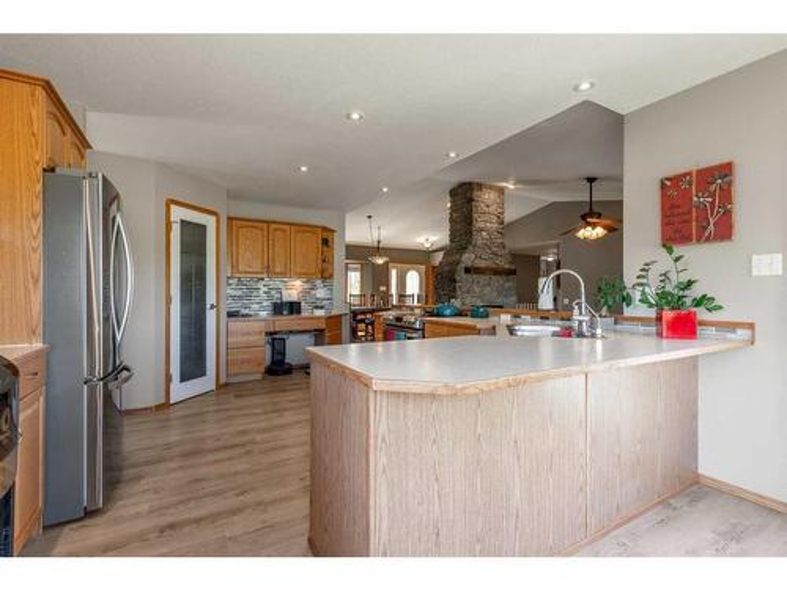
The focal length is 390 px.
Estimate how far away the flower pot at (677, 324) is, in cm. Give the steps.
Opposite edges: (656, 324), (698, 324)
Physical span ≈ 23.9 cm
Span in pixels = 698 - 656 = 42 px
Distance from the camera = focal length · physical span / span in pixels = 390 · 23.9 / 42 = 221.9 cm
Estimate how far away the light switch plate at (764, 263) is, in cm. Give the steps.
Opposite edges: (750, 264), (783, 264)
Physical span ≈ 17.0 cm
Span in pixels = 783 - 750 = 33 px
Distance from the camera = focal length · physical span / span in pixels = 390 · 17.0 / 33 = 200.9 cm
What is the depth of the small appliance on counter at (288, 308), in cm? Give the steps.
Opposite edges: (272, 308), (301, 308)
Physical span ≈ 42.6 cm
Span in pixels = 301 - 272 = 29 px
Distance from the camera = focal length · physical span / span in pixels = 390 · 42.6 / 29 = 572.9 cm
